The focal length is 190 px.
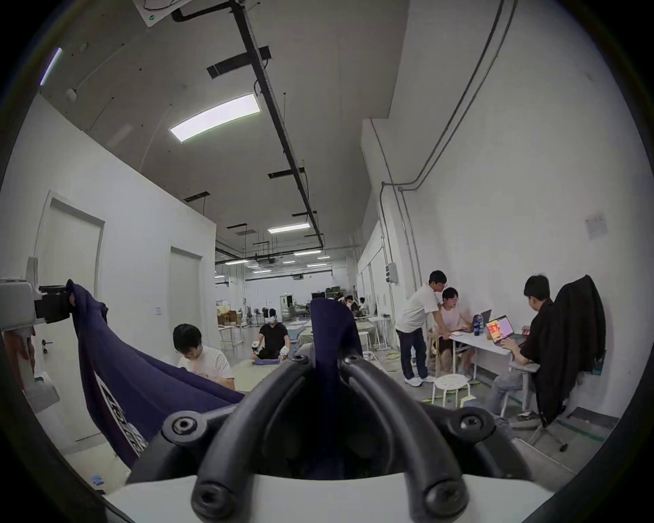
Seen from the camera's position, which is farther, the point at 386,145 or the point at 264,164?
the point at 264,164

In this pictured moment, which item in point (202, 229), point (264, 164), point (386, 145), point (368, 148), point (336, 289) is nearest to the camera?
point (202, 229)

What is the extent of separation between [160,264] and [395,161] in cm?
452.6

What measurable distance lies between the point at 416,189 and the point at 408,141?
3.295 ft

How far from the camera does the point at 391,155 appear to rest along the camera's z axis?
3549 mm

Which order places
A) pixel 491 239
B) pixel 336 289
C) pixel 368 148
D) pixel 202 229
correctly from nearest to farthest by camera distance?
pixel 491 239 → pixel 202 229 → pixel 368 148 → pixel 336 289

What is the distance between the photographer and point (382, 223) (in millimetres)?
4047

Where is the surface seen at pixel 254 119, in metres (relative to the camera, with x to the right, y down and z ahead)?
(-1.583, -3.114, 3.273)

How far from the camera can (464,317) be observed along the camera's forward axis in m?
2.14

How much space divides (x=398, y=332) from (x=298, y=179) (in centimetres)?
325.0

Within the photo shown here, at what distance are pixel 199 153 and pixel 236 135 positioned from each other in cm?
121.1

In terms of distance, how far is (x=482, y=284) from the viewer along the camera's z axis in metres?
1.85

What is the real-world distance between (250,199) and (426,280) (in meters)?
6.42

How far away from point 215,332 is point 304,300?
4780 millimetres

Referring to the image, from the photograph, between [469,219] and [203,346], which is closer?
[203,346]

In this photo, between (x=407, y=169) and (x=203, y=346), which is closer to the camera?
(x=203, y=346)

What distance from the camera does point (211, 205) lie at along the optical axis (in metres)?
6.45

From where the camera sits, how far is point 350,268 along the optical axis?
783.8cm

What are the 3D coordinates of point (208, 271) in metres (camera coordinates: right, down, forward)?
(-2.228, 0.169, 3.202)

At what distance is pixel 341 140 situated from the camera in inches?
175.42

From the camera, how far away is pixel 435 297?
2.11m

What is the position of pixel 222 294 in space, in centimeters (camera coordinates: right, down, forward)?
(-476.3, 147.6, 791.9)

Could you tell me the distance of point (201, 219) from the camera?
3.11 meters
